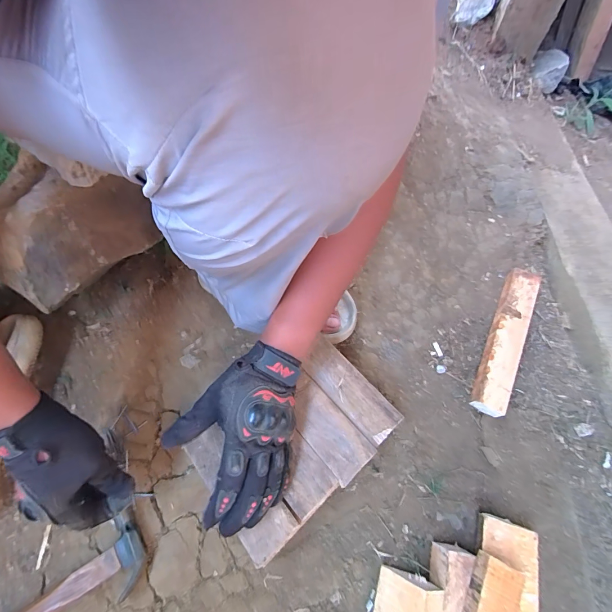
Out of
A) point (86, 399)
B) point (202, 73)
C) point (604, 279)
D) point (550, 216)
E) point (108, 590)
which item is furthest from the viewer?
point (550, 216)

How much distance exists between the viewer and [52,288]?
0.488 m

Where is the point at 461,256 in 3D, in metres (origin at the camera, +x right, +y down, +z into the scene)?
(0.299, -0.095, 0.642)

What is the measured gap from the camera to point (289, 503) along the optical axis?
392 mm

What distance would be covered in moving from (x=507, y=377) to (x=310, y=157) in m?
0.531

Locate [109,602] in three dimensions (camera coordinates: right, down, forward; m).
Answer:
(-0.245, 0.369, 0.415)

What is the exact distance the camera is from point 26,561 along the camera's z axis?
1.408ft

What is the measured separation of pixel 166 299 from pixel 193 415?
303mm

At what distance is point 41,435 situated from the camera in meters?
0.324

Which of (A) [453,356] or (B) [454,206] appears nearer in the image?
(A) [453,356]

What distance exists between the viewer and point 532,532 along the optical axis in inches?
16.65

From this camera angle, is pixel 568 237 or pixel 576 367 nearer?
pixel 576 367

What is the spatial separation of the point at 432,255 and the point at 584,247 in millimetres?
267

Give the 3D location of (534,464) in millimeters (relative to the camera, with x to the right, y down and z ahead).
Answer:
(337, 234, 493)

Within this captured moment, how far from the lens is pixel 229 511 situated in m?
0.336

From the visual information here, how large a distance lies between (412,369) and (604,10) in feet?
3.562

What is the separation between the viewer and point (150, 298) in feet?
1.980

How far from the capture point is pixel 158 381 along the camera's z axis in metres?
0.538

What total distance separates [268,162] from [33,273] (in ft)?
1.631

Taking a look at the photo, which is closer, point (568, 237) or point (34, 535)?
point (34, 535)

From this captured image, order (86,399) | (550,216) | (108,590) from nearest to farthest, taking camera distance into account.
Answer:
(108,590)
(86,399)
(550,216)

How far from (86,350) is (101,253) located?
16.6 cm

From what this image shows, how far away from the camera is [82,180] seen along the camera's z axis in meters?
0.448
